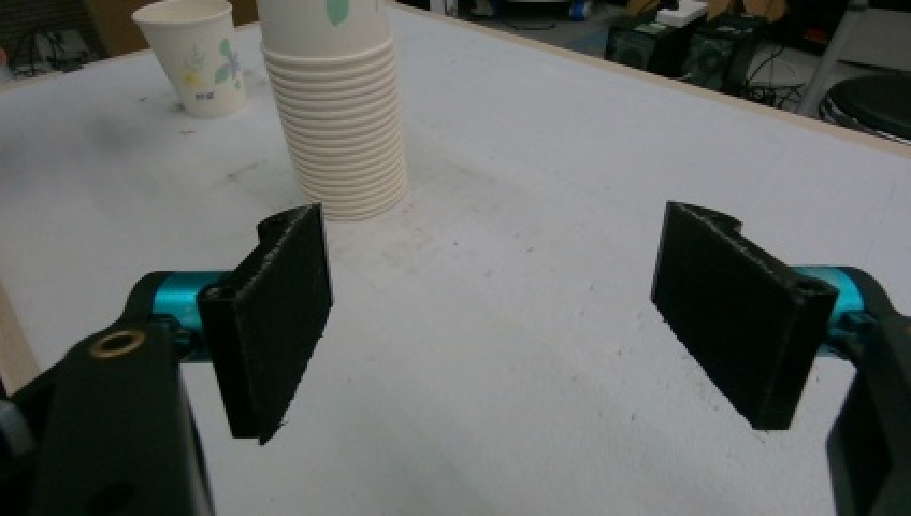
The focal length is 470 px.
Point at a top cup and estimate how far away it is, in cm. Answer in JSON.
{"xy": [314, 29], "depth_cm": 22.3}
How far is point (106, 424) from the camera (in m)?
0.053
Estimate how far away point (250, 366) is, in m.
0.073
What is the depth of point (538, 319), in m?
0.237
